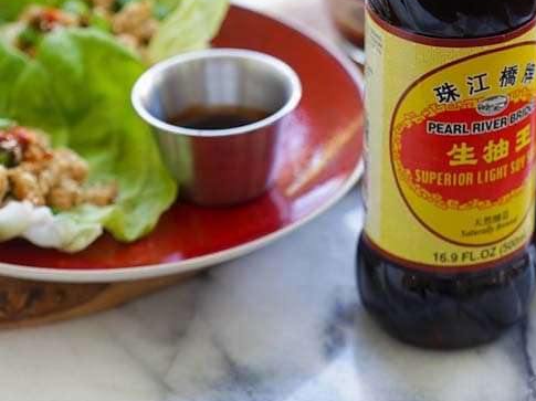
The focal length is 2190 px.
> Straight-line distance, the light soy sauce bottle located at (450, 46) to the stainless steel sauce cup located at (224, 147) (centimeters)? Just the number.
13.7
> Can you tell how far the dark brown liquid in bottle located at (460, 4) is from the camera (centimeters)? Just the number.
73.8
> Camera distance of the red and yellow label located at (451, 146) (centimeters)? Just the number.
76.1
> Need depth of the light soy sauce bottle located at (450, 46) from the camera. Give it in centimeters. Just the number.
74.4
